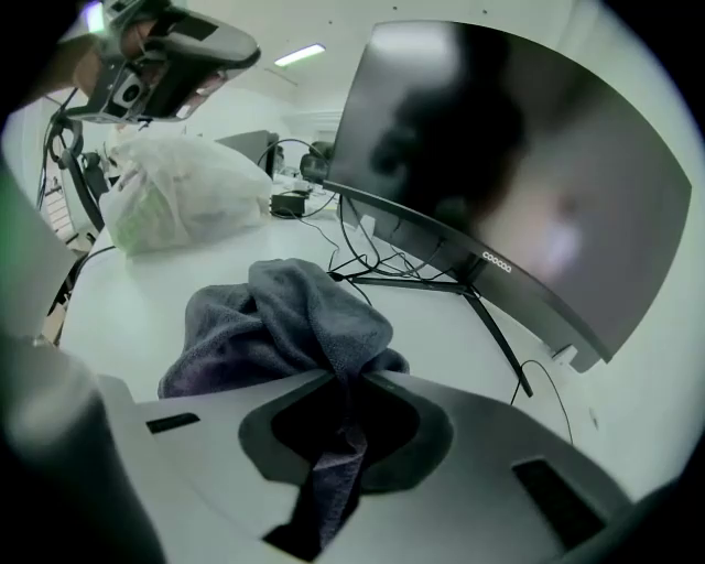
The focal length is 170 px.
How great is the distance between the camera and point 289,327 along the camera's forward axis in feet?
0.366

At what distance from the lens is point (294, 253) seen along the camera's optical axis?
27.2 centimetres

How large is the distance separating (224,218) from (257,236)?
7.0 cm

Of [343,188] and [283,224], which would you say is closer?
[343,188]

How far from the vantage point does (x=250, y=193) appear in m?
0.264

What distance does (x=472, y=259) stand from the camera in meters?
0.285

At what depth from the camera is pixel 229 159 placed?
209 mm

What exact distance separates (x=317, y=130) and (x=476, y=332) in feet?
16.217

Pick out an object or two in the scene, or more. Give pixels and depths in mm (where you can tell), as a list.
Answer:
- dark blue-grey cloth (288, 321): 112 mm
- white plastic bag (182, 203)
- curved black monitor (506, 186)

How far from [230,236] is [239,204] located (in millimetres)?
62

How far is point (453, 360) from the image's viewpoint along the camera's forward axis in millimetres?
173

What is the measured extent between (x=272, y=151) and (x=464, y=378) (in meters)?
0.839

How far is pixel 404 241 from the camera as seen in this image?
36.1cm

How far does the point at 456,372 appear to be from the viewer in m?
0.160

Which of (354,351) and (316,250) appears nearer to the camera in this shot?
(354,351)

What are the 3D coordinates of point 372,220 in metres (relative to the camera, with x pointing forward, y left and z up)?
(0.378, -0.048, 0.148)

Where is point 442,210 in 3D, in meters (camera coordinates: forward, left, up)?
(0.201, -0.122, 0.099)

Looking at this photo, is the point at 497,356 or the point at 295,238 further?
the point at 295,238
